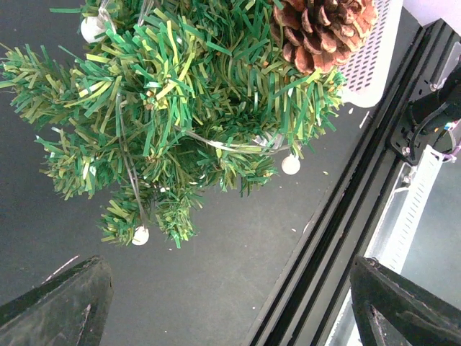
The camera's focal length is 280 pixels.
(1) A person stands in front of the camera, facing it. Which of their hands, right or left, is nearer to the pine cone near (324,29)?
Solution: left
(2) If this photo were rotated 90 degrees clockwise, would the tree near (181,108) be below or above the pine cone near (324,29)?
Solution: above
